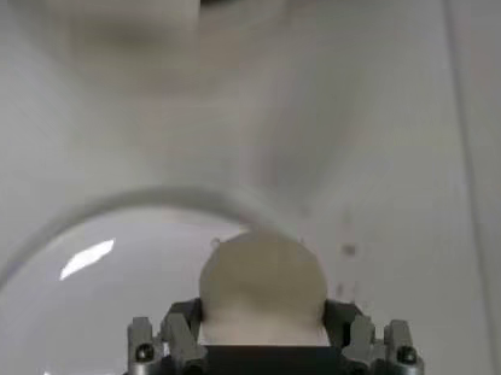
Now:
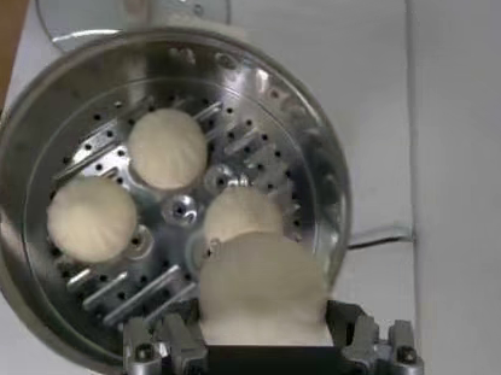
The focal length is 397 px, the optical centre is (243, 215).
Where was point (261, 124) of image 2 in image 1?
out of view
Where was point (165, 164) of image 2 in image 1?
out of view
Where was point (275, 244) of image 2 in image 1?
moved
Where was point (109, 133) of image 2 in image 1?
out of view
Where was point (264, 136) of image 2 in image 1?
out of view
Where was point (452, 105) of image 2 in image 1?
out of view
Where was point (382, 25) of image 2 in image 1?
out of view
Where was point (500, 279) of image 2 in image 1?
out of view
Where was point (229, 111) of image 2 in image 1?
out of view
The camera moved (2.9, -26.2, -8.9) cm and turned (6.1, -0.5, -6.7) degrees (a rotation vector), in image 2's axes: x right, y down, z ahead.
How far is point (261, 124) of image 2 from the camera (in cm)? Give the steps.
In image 1: out of view, so can't triangulate
Estimated depth ≈ 42.3 cm
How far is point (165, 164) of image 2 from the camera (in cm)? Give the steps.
In image 1: out of view, so can't triangulate
Estimated depth ≈ 36.1 cm
